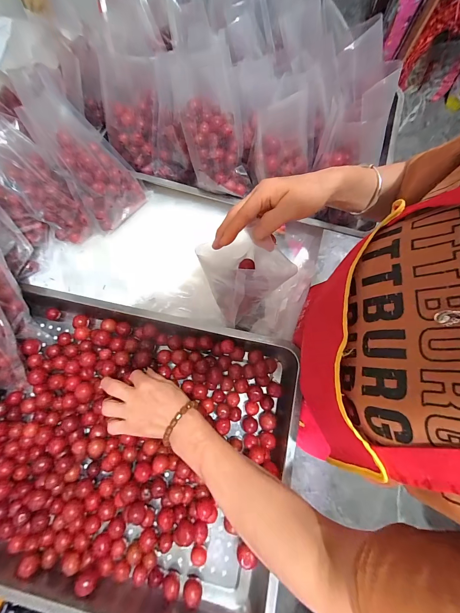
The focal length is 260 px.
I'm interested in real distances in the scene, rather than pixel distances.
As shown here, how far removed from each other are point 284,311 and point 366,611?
337 millimetres

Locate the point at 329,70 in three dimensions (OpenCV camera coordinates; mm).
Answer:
(165, -394, 395)

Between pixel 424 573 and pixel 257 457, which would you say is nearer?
pixel 424 573

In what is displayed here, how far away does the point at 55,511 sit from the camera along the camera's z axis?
15.80 inches

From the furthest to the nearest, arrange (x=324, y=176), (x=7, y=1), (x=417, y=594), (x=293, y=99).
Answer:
(x=7, y=1) > (x=293, y=99) > (x=324, y=176) > (x=417, y=594)

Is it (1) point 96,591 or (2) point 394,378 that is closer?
(2) point 394,378

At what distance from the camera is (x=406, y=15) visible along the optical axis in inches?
45.47

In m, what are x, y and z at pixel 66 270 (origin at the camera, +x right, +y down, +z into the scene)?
(-0.316, -0.077, 0.498)

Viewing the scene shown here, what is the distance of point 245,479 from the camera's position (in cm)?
29.8

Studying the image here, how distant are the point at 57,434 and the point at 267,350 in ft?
1.141

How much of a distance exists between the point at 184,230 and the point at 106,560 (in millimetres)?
534

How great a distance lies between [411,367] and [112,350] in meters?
0.420

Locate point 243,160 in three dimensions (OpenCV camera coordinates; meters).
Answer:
(0.025, -0.267, 0.445)

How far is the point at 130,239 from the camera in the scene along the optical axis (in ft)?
1.703

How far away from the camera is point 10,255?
0.439m

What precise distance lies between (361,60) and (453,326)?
47.6cm

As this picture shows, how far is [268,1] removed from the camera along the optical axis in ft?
1.232

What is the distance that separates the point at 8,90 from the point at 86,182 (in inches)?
8.12

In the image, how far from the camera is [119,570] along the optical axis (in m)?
0.389

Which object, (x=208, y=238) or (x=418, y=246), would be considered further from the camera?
(x=208, y=238)

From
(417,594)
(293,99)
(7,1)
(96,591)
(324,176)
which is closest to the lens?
(417,594)

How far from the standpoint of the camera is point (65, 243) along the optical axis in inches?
19.84

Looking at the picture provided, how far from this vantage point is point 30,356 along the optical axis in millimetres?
451
